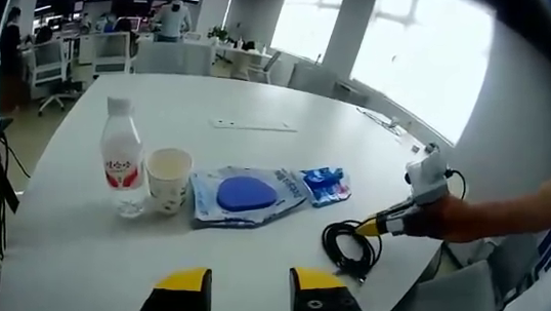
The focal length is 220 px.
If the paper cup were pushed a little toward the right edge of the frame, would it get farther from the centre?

no

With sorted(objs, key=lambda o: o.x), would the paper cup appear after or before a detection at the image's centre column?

before

